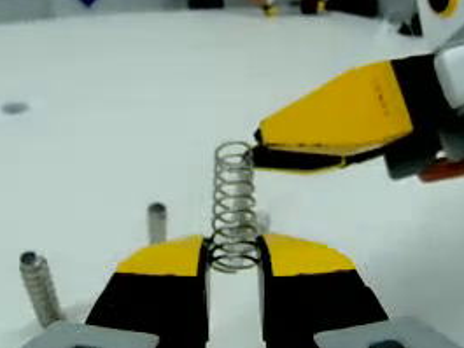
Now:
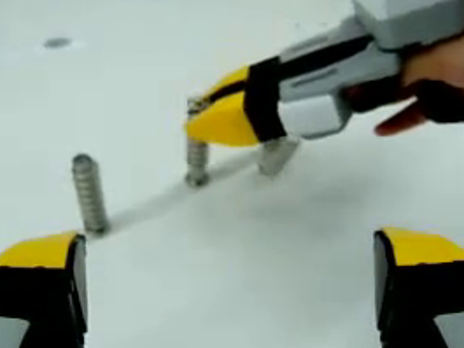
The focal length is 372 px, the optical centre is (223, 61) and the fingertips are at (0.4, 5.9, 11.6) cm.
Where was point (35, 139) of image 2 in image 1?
out of view
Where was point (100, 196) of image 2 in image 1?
[51, 292]
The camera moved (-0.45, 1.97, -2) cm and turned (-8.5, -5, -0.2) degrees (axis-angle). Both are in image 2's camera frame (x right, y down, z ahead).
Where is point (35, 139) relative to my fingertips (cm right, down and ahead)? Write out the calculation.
Same point in image 1: out of view, so can't triangulate
Depth ~ 28.4 cm
Right of the camera ~ -16.0 cm
Down from the camera ~ 6.7 cm
Offset = (right, down, depth) - fingertips = (-16.0, 6.7, 28.4) - (0.4, 5.9, 11.6) = (-16.4, 0.8, 16.8) cm
If I closed now, would that point be between the fingertips? no
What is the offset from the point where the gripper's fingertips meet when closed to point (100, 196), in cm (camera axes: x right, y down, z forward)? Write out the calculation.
Same point in image 1: (51, 292)
Lens distortion: too large to triangulate
Depth ~ 20.1 cm
Right of the camera ~ -7.3 cm
Down from the camera ~ 8.0 cm
Offset = (right, down, depth) - fingertips = (-7.3, 8.0, 20.1) - (0.4, 5.9, 11.6) = (-7.7, 2.1, 8.5) cm
If I closed now, would that point be between the fingertips? no
